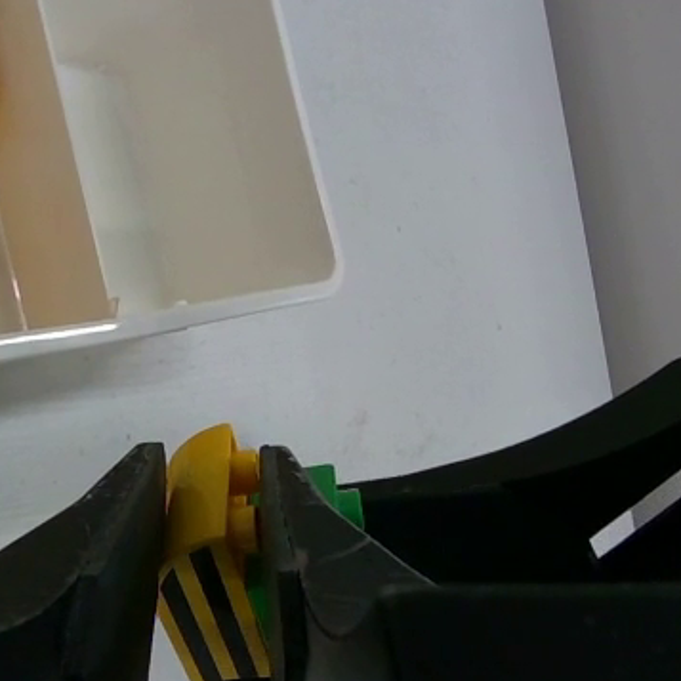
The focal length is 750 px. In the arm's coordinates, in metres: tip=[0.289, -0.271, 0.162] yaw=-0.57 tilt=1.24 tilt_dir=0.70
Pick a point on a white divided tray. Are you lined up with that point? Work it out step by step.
White divided tray: pixel (136, 149)
Spot straight below the gripper: (222, 461)
Error right in the image ~ 0.066 m (measured in the arm's xy plane; from this camera angle, the point appears left of the landing spot)
Error up in the image ~ 0.164 m
Image right, in the arm's axes = (cos(yaw), sin(yaw)) = (cos(-0.57), sin(-0.57)) = (0.842, -0.540)
Image up, in the arm's axes = (-sin(yaw), cos(yaw)) = (0.540, 0.842)
Move = error right * image right + error up * image up = 0.066 * (0.842, -0.540) + 0.164 * (0.540, 0.842) = (0.144, 0.102) m
Target = tip + move = (0.289, -0.271) + (0.144, 0.102) = (0.433, -0.169) m
Distance to move = sqrt(0.144**2 + 0.102**2) = 0.176 m
Lined up (within 0.02 m)? 0.176 >= 0.02, so no
